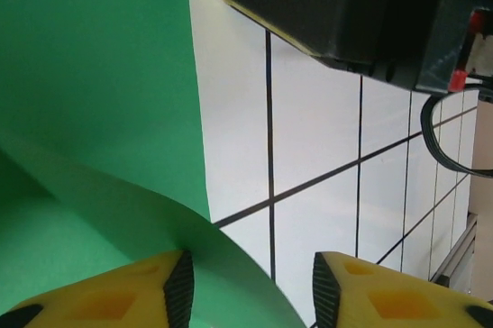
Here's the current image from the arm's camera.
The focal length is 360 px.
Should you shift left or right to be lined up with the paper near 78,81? My answer: left.
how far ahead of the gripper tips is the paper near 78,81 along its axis 4 cm in the pointing direction.
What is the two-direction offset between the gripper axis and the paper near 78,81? Go 5 cm left and 4 cm up.
